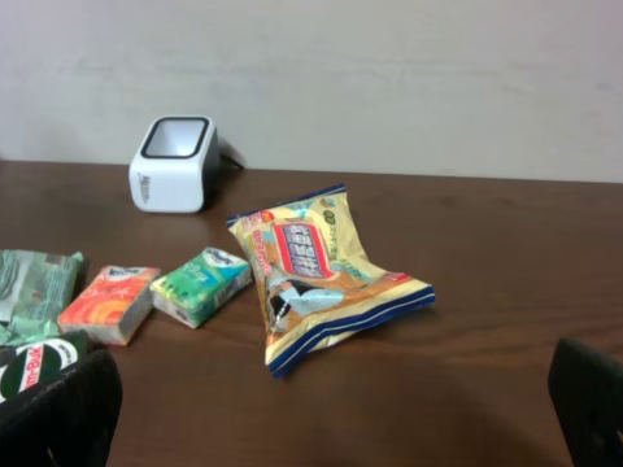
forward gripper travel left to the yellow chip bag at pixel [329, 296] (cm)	17.6
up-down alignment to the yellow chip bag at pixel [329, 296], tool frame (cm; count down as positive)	9.1
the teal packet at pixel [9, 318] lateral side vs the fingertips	left
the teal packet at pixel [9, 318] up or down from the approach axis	down
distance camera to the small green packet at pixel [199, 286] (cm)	33.9
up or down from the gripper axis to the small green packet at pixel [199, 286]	down
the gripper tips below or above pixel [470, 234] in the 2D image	below
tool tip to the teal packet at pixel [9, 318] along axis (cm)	18.0
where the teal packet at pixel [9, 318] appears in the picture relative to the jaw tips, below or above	above
